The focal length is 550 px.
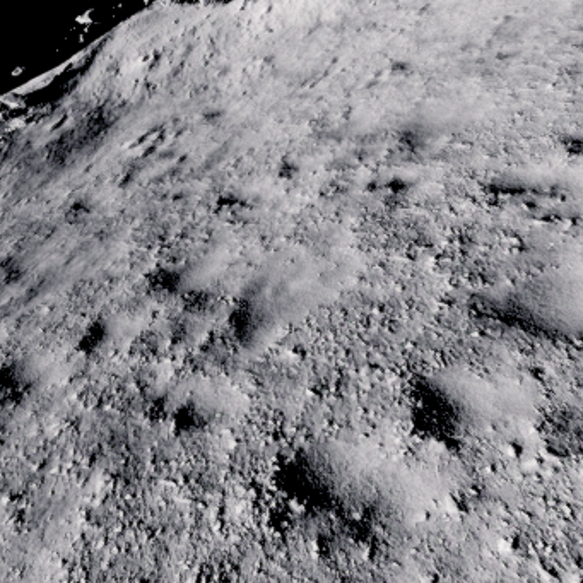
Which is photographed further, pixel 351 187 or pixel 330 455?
pixel 351 187

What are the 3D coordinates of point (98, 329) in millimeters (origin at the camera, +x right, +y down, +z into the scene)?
(-2249, 472, 6373)

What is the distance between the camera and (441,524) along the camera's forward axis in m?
2.96

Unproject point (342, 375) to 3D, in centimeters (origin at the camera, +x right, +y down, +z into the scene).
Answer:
(41, 69, 433)

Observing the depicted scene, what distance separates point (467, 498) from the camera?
120 inches

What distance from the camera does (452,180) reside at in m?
6.68

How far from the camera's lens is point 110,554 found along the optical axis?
3.45 meters

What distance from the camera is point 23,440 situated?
488cm

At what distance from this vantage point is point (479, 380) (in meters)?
3.84

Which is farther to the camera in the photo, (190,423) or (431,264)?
(431,264)

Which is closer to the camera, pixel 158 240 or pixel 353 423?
pixel 353 423

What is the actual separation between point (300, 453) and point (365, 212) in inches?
148

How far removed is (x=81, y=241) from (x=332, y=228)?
4759 mm

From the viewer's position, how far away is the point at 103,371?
18.1 ft

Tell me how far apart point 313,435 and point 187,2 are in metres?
22.1

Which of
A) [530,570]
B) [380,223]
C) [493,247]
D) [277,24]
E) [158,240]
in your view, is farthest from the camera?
[277,24]

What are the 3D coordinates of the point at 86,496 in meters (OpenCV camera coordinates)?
(-1.57, 1.58, 4.00)

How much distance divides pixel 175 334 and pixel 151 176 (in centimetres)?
622

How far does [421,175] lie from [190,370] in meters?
3.90

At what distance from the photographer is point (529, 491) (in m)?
2.98

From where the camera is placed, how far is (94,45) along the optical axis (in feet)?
69.9

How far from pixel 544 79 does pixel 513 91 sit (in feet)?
1.44

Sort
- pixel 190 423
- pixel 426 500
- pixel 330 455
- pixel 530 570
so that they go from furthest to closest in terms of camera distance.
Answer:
pixel 190 423 → pixel 330 455 → pixel 426 500 → pixel 530 570
